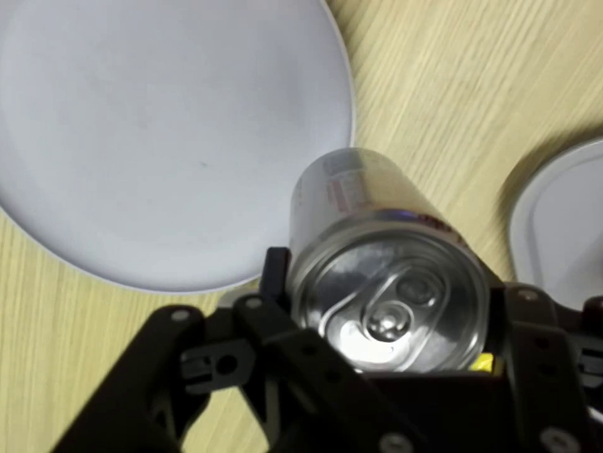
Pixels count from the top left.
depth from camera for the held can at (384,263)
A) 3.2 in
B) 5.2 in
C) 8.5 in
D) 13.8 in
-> B
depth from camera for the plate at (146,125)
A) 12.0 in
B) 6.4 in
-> A
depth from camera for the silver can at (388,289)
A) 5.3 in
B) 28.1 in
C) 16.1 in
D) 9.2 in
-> A
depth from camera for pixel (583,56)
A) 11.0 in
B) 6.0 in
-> A
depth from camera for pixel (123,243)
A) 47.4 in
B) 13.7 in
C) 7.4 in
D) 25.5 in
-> B
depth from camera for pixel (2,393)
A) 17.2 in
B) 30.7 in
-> A
